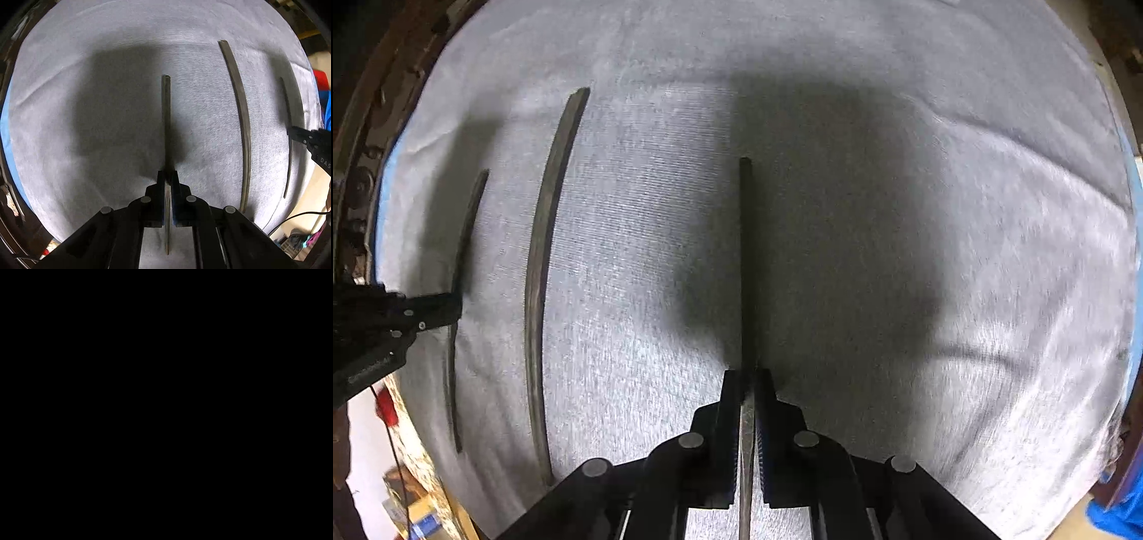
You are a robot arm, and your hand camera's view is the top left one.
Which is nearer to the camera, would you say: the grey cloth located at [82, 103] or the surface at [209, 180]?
the grey cloth located at [82, 103]
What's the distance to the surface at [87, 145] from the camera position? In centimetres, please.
11.8 cm
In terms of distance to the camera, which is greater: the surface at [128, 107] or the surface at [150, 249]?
the surface at [150, 249]
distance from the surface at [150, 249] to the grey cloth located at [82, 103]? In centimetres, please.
22.1 cm
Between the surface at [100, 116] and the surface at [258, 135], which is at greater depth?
the surface at [258, 135]
